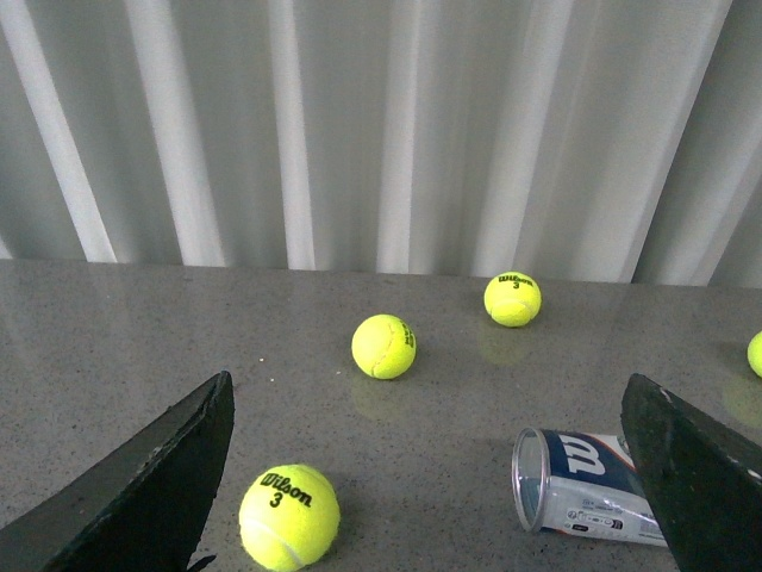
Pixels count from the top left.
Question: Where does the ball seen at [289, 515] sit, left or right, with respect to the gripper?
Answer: The ball seen at [289, 515]? left.

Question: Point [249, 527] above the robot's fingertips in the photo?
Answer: No.

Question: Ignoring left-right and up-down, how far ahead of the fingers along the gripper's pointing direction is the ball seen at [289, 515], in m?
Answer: Estimated 0.12 m.

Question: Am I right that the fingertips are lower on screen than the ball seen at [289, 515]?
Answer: No.

